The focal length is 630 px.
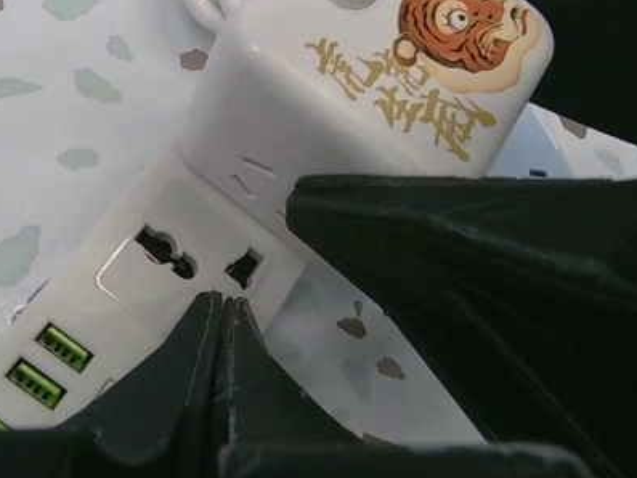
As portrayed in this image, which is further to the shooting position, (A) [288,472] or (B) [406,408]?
(B) [406,408]

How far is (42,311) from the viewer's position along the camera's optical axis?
14.5 cm

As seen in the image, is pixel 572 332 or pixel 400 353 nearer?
pixel 572 332

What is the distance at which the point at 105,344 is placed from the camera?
147 mm

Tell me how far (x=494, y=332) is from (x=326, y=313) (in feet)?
0.33

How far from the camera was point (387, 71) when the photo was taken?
116 mm

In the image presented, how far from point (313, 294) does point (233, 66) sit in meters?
0.10

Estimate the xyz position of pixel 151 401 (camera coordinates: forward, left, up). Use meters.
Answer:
(0.084, 0.023, -0.022)

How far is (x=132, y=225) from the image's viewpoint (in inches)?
6.03

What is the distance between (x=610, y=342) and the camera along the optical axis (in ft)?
0.29

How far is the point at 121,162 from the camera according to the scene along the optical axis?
182 millimetres

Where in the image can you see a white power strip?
[167,257]

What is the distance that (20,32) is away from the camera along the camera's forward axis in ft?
0.58

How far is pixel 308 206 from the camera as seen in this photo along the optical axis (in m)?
0.12

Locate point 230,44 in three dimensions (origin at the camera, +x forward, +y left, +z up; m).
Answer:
(0.110, 0.016, 0.035)

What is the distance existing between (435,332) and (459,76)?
0.05 metres

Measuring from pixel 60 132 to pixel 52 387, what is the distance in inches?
2.97
